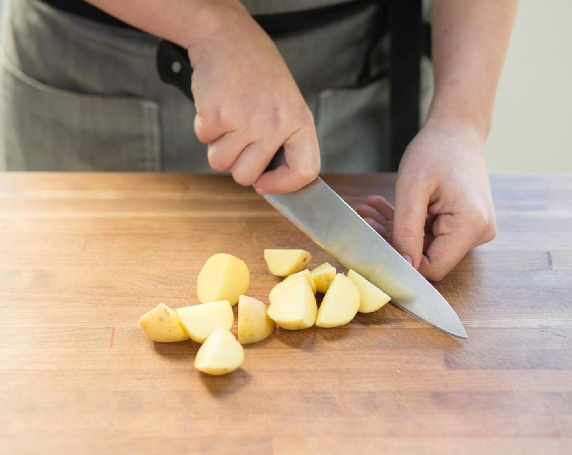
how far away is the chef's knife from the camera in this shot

80.1 cm

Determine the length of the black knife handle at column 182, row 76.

13.3 cm

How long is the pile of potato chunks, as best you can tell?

16.3 cm

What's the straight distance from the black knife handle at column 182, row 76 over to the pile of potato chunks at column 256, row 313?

21.9 cm

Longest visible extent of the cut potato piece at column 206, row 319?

3.7 cm

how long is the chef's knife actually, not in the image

31.5 cm

